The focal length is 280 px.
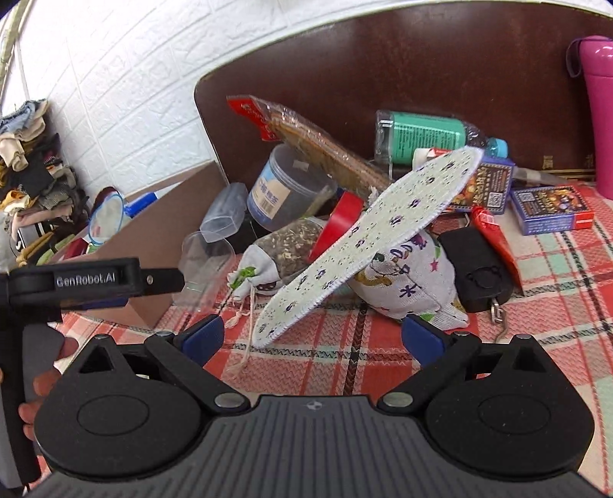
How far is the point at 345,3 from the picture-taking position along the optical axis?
0.837 ft

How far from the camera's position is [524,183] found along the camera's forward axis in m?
0.254

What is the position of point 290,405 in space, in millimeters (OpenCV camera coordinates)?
(-5, 34, 55)

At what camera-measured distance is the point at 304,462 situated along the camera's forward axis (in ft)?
0.128

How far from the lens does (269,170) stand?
320mm

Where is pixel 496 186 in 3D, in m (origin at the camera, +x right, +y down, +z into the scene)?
(0.185, -0.062, 0.244)

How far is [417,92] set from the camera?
282mm

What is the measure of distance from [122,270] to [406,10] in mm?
361

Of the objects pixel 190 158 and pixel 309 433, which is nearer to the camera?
pixel 309 433

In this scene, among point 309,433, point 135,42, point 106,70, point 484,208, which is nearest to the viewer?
point 309,433

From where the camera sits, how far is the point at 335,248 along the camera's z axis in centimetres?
21.1

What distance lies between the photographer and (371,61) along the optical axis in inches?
10.90

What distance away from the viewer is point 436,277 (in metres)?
0.171

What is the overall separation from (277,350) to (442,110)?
1.016 ft

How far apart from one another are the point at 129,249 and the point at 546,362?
35.9 centimetres

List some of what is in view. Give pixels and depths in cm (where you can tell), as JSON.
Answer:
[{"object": "black key fob", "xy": [474, 268], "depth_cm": 19.9}, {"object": "printed cloth bag", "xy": [406, 280], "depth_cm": 16.5}, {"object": "pink bottle", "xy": [601, 114]}, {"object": "flowered insole", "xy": [368, 237], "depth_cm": 18.7}, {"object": "green bottle", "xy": [425, 131], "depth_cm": 25.3}]

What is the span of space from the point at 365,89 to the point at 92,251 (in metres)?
0.470
